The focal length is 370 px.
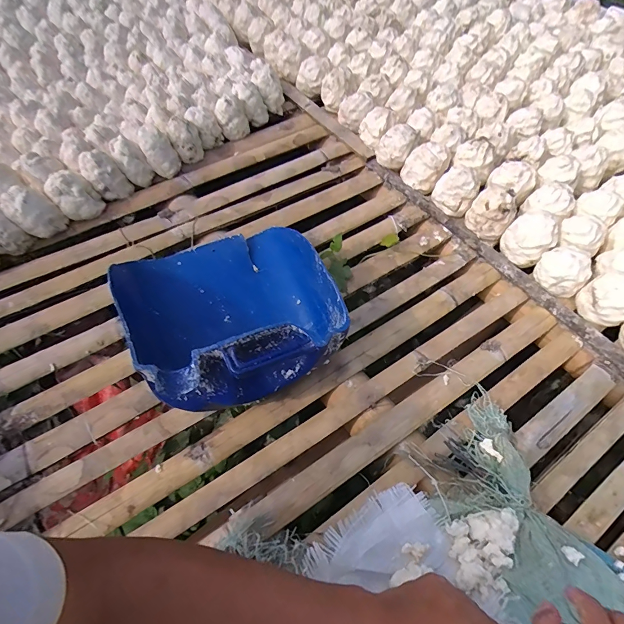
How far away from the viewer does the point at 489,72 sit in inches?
35.33

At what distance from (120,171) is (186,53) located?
46.1 centimetres

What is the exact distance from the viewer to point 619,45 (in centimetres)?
97.6

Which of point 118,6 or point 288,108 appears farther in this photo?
point 118,6

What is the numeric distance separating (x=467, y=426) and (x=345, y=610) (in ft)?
1.03

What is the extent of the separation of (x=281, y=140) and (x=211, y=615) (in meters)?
0.88

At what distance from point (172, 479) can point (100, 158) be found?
1.912 ft

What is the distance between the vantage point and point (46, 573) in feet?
0.78

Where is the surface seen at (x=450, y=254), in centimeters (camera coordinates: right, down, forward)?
(27.8, -11.6, 73.7)

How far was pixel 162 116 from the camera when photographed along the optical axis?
30.71 inches

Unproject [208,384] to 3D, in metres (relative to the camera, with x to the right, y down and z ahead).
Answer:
(-0.129, 0.091, 0.458)

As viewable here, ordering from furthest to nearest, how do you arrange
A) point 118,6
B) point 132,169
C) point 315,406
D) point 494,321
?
point 118,6 > point 132,169 > point 494,321 > point 315,406

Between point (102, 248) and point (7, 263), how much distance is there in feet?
0.50

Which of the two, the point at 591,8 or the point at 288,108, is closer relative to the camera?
the point at 288,108

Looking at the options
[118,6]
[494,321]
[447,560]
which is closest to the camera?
[447,560]

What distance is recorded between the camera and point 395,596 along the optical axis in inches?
14.16

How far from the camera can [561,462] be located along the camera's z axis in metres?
0.54

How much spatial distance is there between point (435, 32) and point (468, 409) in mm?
1013

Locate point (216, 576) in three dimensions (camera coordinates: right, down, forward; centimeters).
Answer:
(-7.8, 21.5, 29.6)

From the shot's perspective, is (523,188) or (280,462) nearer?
(280,462)

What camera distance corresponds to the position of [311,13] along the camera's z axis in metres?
1.05

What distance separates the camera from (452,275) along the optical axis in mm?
700

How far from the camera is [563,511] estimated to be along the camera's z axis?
1.645 ft
